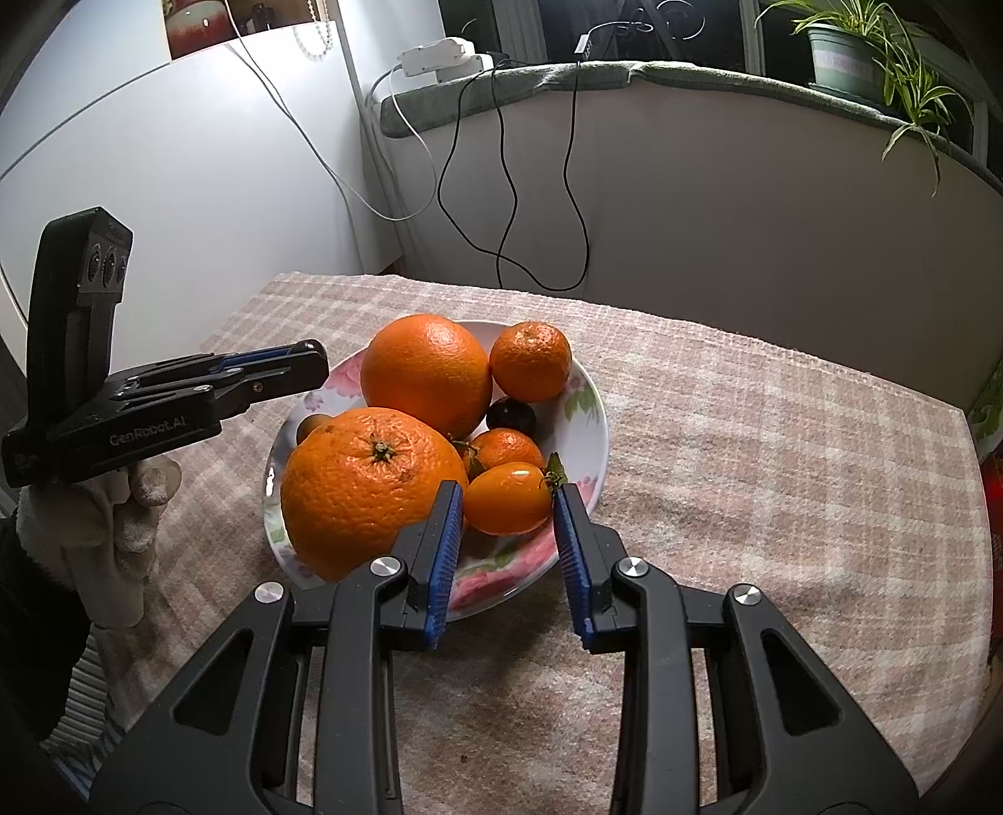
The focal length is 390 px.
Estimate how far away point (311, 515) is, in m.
0.112
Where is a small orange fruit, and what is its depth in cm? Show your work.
Location: (531, 355)
Opposite edges: (489, 362), (570, 362)
Apparent size = 570 - 489 = 81 px
Actual size ~ 3.8 cm
Depth = focal length * actual size / apparent size = 390 * 3.8 / 81 = 18.3 cm
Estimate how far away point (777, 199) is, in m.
0.348
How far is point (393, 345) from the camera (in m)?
0.175
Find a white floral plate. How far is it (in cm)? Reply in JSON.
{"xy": [496, 570], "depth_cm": 13.7}
